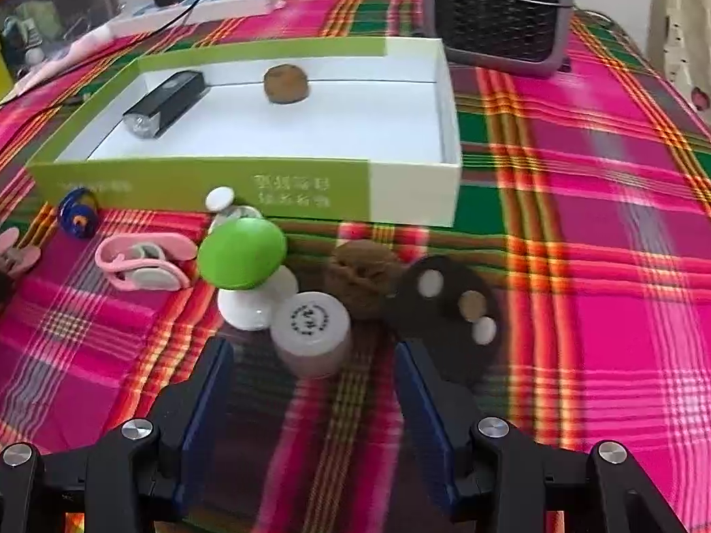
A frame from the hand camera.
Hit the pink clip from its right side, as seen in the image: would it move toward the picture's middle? no
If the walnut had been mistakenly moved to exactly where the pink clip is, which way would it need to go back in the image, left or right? right
